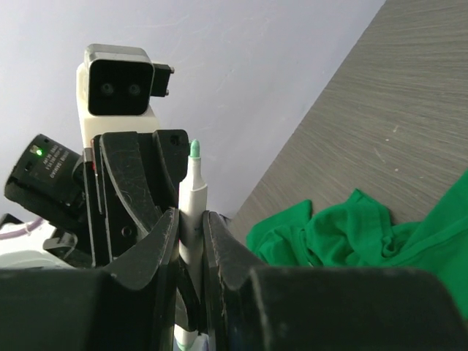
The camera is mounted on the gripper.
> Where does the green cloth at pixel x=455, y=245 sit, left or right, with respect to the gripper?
Right, no doubt.
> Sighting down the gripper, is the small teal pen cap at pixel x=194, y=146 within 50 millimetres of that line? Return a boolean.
true
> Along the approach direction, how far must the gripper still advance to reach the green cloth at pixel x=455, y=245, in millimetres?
Something like 49 millimetres.
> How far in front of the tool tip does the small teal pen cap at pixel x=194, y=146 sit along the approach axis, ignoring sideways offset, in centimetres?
Around 1.6 centimetres forward.
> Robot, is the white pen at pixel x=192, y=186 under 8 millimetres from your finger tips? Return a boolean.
false
